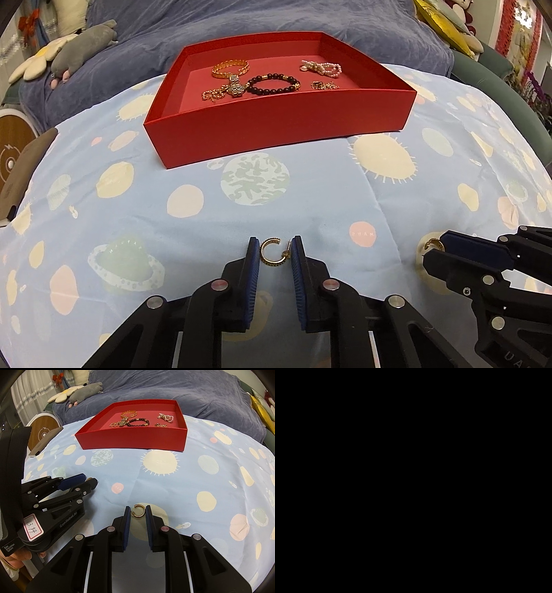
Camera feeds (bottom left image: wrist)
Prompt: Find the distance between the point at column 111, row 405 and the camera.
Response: It's about 30.8cm away.

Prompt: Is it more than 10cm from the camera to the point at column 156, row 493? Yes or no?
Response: yes

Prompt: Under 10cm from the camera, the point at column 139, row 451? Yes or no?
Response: no

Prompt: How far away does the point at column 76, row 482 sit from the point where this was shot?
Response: Around 15.8cm.

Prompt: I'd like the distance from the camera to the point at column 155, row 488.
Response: 15.3cm, roughly.

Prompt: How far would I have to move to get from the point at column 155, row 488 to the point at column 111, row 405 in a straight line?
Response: 35.3cm

